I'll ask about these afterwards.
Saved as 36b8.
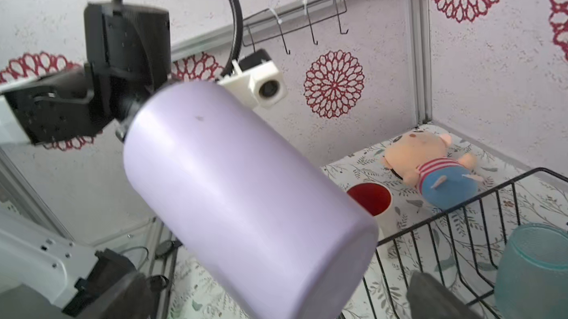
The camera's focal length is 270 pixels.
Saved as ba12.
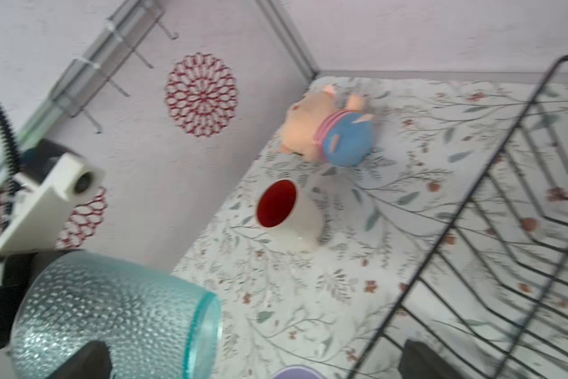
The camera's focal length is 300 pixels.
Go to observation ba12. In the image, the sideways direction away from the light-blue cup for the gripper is right.
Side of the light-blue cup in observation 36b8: right.
